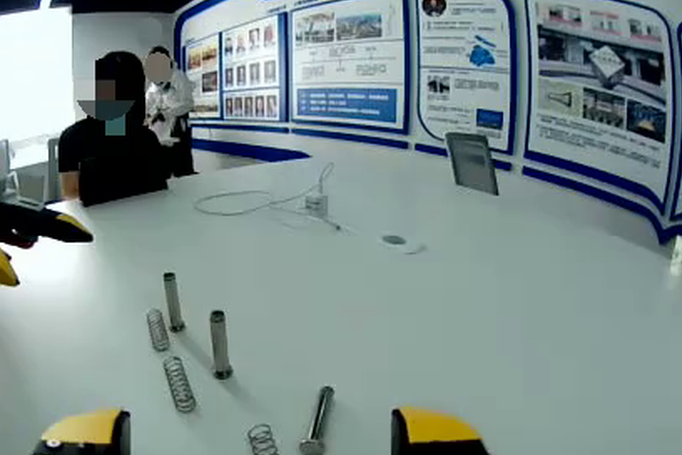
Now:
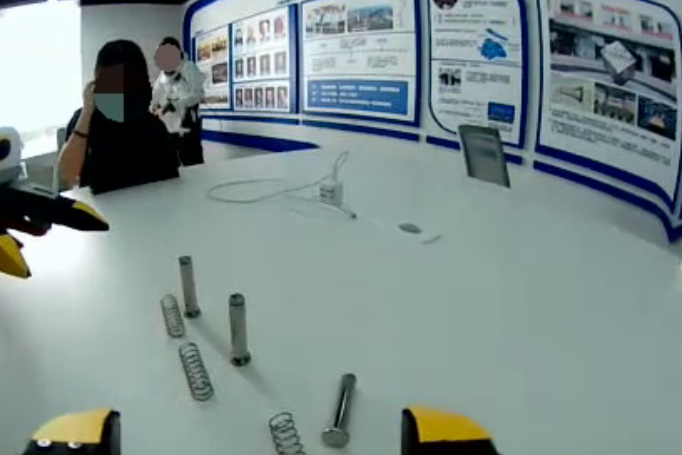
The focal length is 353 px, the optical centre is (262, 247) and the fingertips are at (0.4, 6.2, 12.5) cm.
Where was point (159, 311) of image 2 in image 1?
[145, 325]
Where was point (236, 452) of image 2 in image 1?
out of view
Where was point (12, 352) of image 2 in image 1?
[4, 362]
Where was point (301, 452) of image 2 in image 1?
out of view
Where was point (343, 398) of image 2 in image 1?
[320, 410]
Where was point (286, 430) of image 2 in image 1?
[264, 441]
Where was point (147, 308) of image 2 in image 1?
[135, 320]
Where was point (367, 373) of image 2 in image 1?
[344, 384]
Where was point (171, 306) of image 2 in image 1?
[156, 321]
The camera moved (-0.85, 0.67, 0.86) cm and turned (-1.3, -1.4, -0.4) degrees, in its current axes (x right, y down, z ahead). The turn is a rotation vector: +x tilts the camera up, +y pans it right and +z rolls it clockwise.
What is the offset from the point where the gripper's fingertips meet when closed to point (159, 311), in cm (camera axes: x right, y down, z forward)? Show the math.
Match in image 1: (145, 325)
Lens distortion: small
Corrected for the turn = (145, 325) rotated by (1.3, 1.4, 0.4) degrees = (155, 315)
Parallax in x = 155 - 159 = -4 px, too small to triangulate
Depth by eye: about 32.8 cm
Right of the camera: about -9.9 cm
Down from the camera: about 6.2 cm
From the fingertips = (right, down, depth) - fingertips = (-9.9, 6.2, 32.8) - (0.4, 6.2, 12.5) = (-10.3, 0.0, 20.3) cm
Between the fingers? no
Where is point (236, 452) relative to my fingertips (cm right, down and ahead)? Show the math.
Match in image 1: out of view, so can't triangulate
Depth by eye: about 18.7 cm
Right of the camera: about -1.5 cm
Down from the camera: about 12.3 cm
From the fingertips = (right, down, depth) - fingertips = (-1.5, 12.3, 18.7) - (0.4, 6.2, 12.5) = (-1.9, 6.1, 6.2) cm
Between the fingers? no
